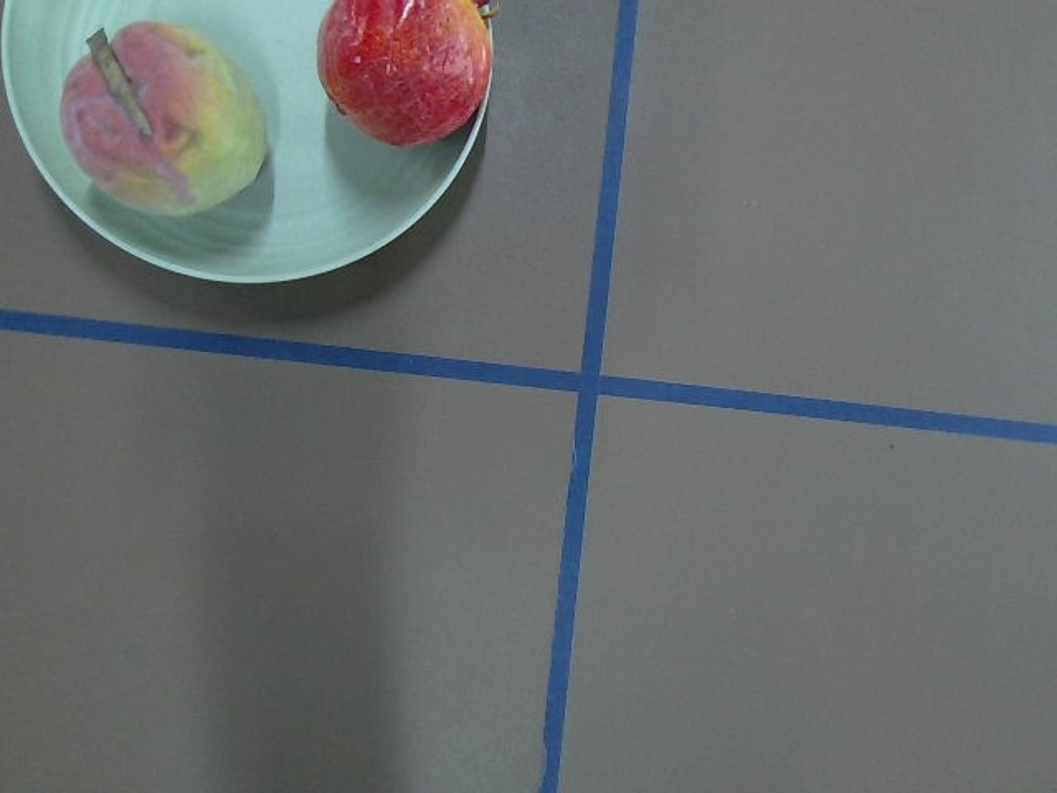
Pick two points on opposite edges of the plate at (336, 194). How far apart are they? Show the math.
Real size ≈ 20.6 cm
Edge pixels: (23, 141), (473, 141)
Apparent size = 473 - 23 = 450 px
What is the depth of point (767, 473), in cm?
40.9
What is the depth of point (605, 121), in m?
0.406
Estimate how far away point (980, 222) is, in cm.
42.4
